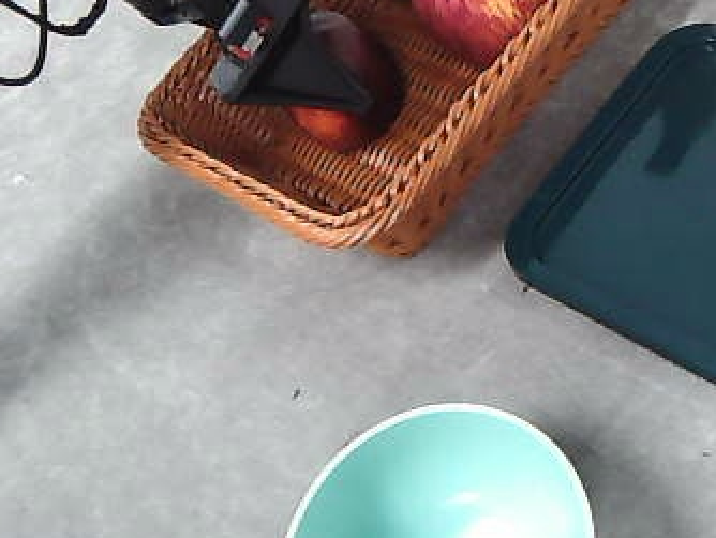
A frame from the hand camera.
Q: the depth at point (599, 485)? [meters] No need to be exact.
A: Its depth is about 0.38 meters.
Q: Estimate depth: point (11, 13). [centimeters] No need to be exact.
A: Around 80 centimeters.
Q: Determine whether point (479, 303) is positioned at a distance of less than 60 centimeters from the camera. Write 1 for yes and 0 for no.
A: 1
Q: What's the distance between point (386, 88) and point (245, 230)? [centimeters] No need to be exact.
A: Best guess: 11 centimeters.
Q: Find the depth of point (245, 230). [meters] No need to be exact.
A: Roughly 0.55 meters.
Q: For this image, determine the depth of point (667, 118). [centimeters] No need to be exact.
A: About 46 centimeters from the camera.
